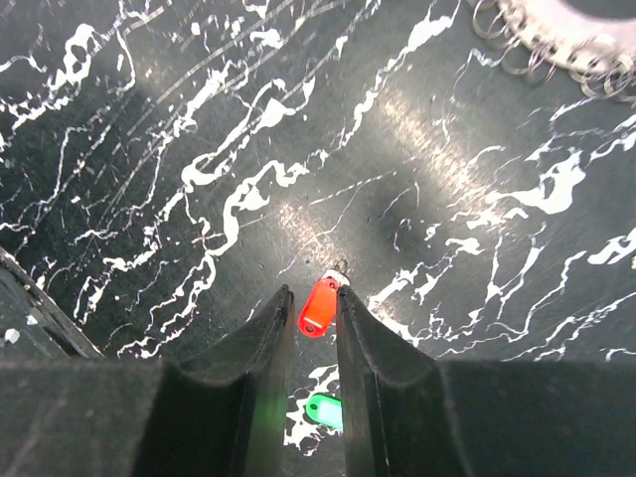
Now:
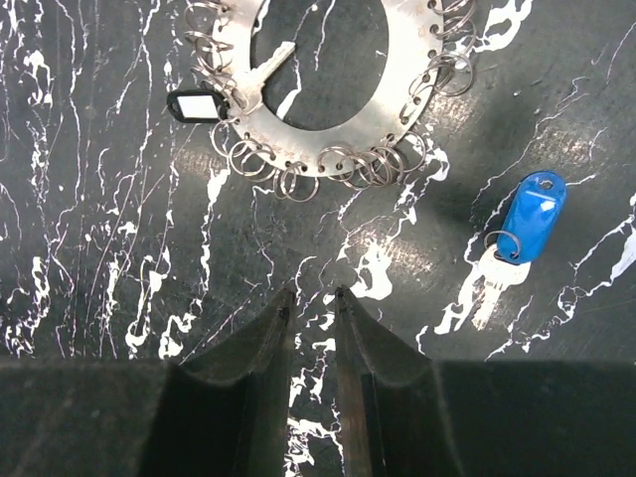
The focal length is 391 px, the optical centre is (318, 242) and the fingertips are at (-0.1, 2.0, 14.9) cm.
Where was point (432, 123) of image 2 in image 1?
out of view
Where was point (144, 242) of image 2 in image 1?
[284, 63]
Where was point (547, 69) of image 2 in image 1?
out of view
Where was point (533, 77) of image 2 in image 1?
out of view
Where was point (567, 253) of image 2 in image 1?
out of view
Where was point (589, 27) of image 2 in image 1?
out of view
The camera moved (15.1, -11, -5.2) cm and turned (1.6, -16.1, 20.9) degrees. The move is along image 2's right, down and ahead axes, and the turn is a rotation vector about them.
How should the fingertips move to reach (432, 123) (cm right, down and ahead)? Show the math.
Match in image 1: out of view, so can't triangulate
Estimated depth ≈ 20.7 cm
Right of the camera = (x - centre x) × depth / focal length = (432 - 318) × 20.7 / 391 = 6.0 cm
Down from the camera = (y - centre y) × depth / focal length = (123 - 242) × 20.7 / 391 = -6.3 cm
Offset = (right, down, depth) - fingertips = (6.0, -6.3, 20.7) - (-0.1, 2.0, 14.9) = (6.1, -8.3, 5.8) cm
Would closing now pinch that exact spot? no
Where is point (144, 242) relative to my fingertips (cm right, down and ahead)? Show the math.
Match in image 1: (284, 63)
Lens distortion: small
Without the rotation = (284, 63) rotated by (-1.6, 16.1, -20.9) degrees = (333, 81)
Parallax in x = 333 - 144 = 189 px
Pixels from centre = 333 - 318 = 15 px
Depth = (focal length × move right - pixels from centre × move ahead) / parallax = (391 × 15.1 - 15 × (-5.2)) / 189 = (5904.1 - (-78)) / 189 = 5982.1 / 189 = 31.7 cm
Right of the camera = (x - centre x) × depth / focal length = (144 - 318) × 31.7 / 391 = -14.1 cm
Down from the camera = (y - centre y) × depth / focal length = (242 - 242) × 31.7 / 391 = 0.0 cm
Offset = (right, down, depth) - fingertips = (-14.1, 0.0, 31.7) - (-0.1, 2.0, 14.9) = (-14.0, -2.0, 16.8) cm
Would closing now pinch that exact spot? no
